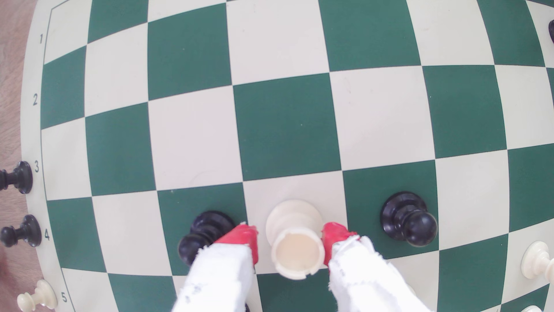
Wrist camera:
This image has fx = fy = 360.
What is the depth value of point (446, 65)? ~12.8 centimeters
distance from camera to point (436, 113)? ~12.9 centimeters
Which sits in front relative to the camera, point (25, 134) or point (545, 156)? Point (545, 156)
Judge whether point (268, 130) lies more than 6.2 centimeters away from the camera. Write 1 for yes and 0 for no. 1
